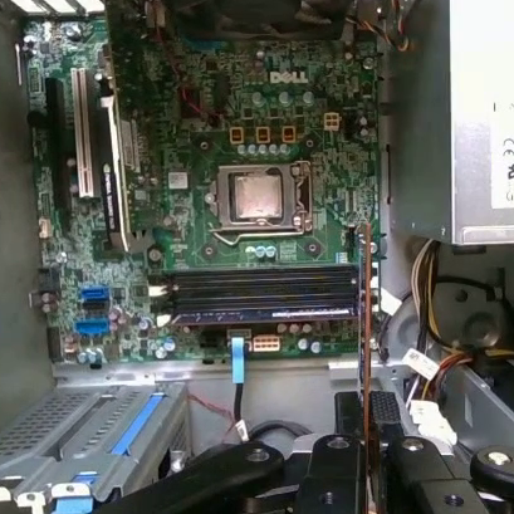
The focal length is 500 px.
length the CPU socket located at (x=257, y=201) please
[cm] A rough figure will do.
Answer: About 7 cm
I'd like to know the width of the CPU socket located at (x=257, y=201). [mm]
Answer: About 51 mm
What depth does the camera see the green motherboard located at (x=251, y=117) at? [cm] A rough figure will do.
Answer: About 35 cm
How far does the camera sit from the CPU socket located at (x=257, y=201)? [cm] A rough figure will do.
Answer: About 35 cm
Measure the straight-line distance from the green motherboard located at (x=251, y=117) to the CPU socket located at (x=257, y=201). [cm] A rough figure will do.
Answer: About 6 cm
